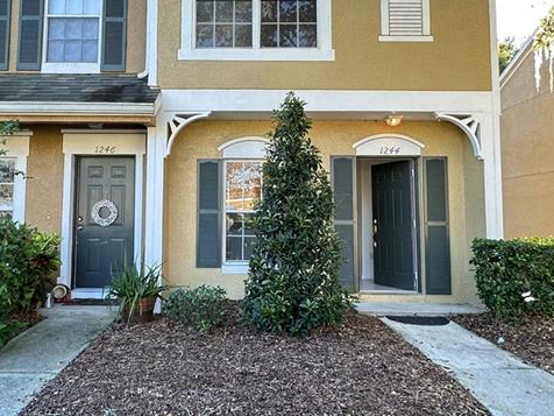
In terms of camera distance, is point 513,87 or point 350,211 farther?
point 513,87

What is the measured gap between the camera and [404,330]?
20.8ft

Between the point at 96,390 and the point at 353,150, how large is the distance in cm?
534

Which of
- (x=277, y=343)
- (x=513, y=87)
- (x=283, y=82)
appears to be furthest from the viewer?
(x=513, y=87)

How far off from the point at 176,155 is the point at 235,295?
91.8 inches

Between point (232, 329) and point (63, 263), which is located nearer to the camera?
point (232, 329)

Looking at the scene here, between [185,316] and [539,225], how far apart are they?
13.2 metres

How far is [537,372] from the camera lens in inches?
202

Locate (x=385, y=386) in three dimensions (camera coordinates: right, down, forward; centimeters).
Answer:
(87, 144, 438)

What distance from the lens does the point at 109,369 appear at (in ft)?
15.1

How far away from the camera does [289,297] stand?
18.3ft

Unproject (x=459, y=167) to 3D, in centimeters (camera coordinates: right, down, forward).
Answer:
(281, -66, 830)

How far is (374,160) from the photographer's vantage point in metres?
9.09

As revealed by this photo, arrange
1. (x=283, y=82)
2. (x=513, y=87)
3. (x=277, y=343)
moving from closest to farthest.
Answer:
1. (x=277, y=343)
2. (x=283, y=82)
3. (x=513, y=87)

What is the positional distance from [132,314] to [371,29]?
5254 mm

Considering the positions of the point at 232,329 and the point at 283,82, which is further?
the point at 283,82

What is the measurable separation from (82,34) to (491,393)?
7580 millimetres

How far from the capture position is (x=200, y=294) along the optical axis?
19.7 feet

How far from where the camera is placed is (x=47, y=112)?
6813 mm

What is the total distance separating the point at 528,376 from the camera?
4.97m

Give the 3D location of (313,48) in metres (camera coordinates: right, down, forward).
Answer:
(0.51, -2.38, 7.57)

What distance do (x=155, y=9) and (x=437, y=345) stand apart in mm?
5889

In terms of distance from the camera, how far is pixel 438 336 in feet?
20.3
